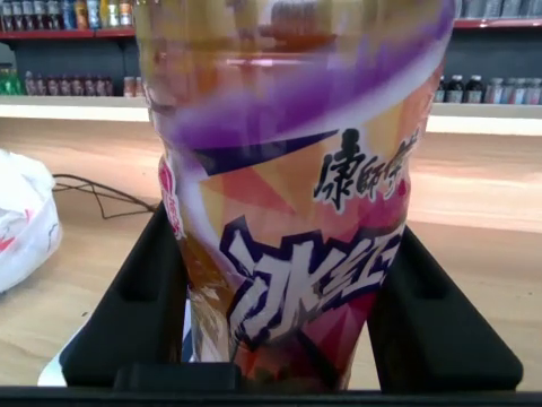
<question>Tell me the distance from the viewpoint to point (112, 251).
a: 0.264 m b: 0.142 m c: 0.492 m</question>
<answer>c</answer>
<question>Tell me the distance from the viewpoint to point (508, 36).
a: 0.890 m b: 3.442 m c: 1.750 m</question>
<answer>c</answer>
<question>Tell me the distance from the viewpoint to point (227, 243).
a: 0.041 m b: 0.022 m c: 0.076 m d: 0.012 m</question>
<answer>c</answer>
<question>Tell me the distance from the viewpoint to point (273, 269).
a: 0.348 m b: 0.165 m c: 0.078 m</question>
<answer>c</answer>
